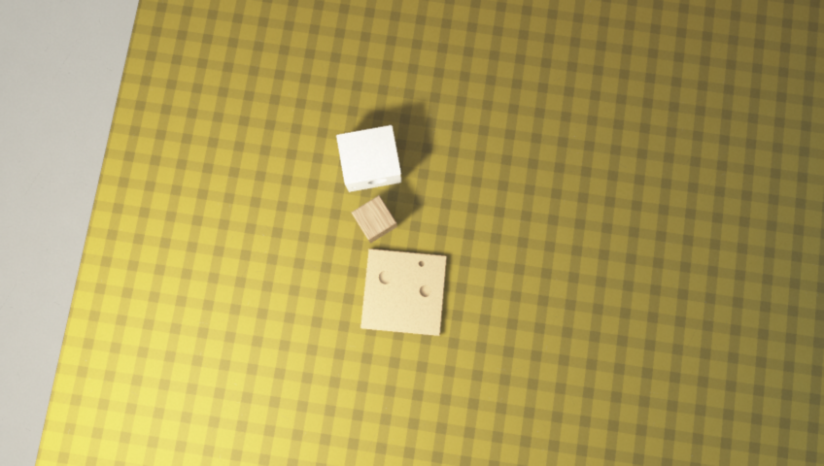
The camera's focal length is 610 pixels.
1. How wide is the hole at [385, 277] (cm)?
1.7 cm.
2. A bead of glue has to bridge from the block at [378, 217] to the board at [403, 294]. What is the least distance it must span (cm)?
0.8 cm.
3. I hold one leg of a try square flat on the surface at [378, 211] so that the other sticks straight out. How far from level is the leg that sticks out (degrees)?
90°.
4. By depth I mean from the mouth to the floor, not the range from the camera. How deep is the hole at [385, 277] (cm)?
0.4 cm.
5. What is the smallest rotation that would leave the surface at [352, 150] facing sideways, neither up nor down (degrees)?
90°.
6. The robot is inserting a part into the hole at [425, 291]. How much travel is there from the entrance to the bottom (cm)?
0.5 cm.
